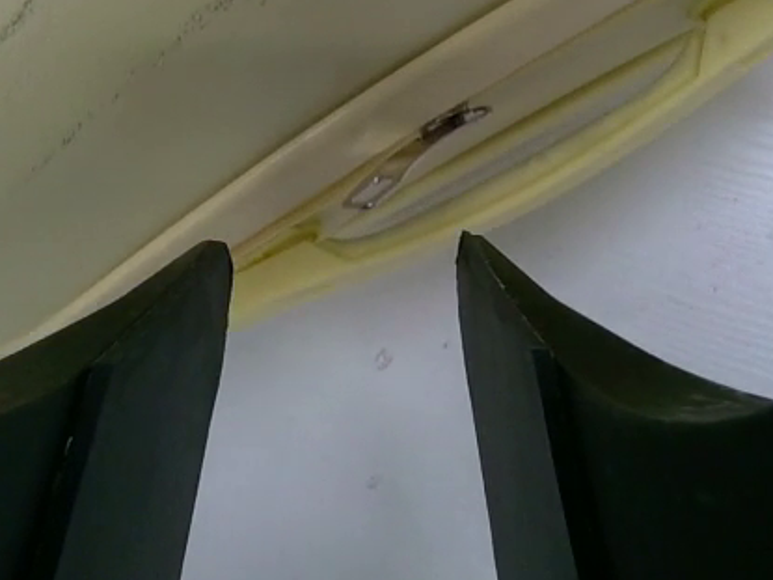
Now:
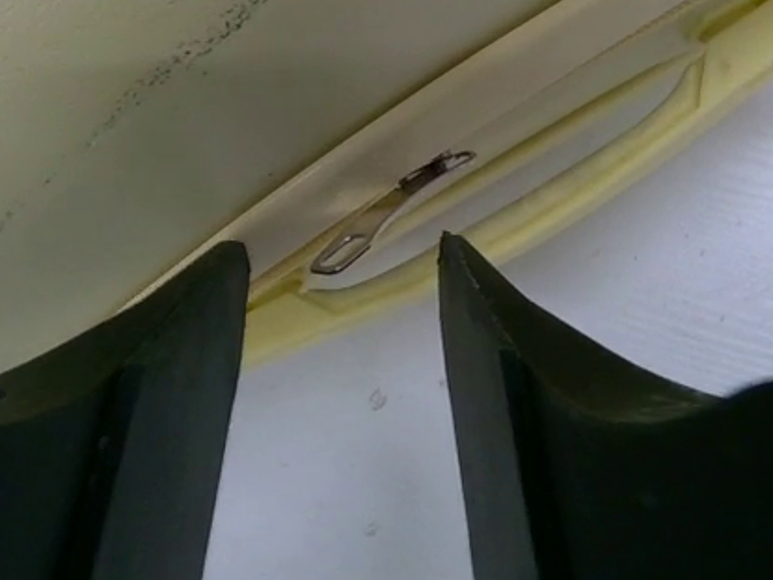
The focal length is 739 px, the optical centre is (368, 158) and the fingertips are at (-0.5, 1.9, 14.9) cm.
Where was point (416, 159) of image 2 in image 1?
[437, 108]
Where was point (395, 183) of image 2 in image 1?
[418, 131]
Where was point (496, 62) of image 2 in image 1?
[513, 18]
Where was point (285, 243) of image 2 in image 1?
[306, 188]
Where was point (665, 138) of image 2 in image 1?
[667, 104]
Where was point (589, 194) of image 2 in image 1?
[593, 155]
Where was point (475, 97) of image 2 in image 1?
[495, 46]
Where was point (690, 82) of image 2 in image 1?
[690, 56]
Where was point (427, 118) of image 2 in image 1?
[445, 70]
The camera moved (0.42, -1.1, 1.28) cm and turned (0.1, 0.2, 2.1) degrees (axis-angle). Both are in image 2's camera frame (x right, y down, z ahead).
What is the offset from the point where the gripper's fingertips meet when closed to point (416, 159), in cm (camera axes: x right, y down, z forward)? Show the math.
Same point in image 1: (437, 108)
Lens distortion: small
With the camera's turn undone = (437, 108) rotated by (-0.1, -0.2, -2.1) degrees = (433, 107)
Parallax in y = 107 - 159 = -52 px
Pixels from centre = 107 - 158 = -51 px
Depth = (focal length * move down - pixels from centre * move ahead) / parallax = (739 * (-1.1) - (-51) * 1.28) / (-52) = (-812.9 - (-65.28)) / (-52) = -747.62 / (-52) = 14.4 cm
Right of the camera = (x - centre x) * depth / focal length = (416 - 368) * 14.4 / 739 = 0.9 cm
Down from the camera = (y - centre y) * depth / focal length = (159 - 158) * 14.4 / 739 = 0.0 cm
From the fingertips = (right, down, depth) - fingertips = (0.9, 0.0, 14.4) - (-0.5, 1.9, 14.9) = (1.4, -1.9, -0.5) cm
Is that point where the fingertips would close? maybe
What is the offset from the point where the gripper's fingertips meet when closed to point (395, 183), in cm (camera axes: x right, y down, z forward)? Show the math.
Same point in image 1: (418, 131)
Lens distortion: small
With the camera's turn undone = (418, 131) rotated by (-0.1, -0.2, -2.1) degrees = (414, 131)
Parallax in y = 131 - 183 = -52 px
Pixels from centre = 131 - 158 = -27 px
Depth = (focal length * move down - pixels from centre * move ahead) / parallax = (739 * (-1.1) - (-27) * 1.28) / (-52) = (-812.9 - (-34.56)) / (-52) = -778.34 / (-52) = 15.0 cm
Right of the camera = (x - centre x) * depth / focal length = (395 - 368) * 15.0 / 739 = 0.5 cm
Down from the camera = (y - centre y) * depth / focal length = (183 - 158) * 15.0 / 739 = 0.5 cm
From the fingertips = (right, down, depth) - fingertips = (0.5, 0.5, 15.0) - (-0.5, 1.9, 14.9) = (1.0, -1.4, 0.1) cm
Is that point where the fingertips would close? maybe
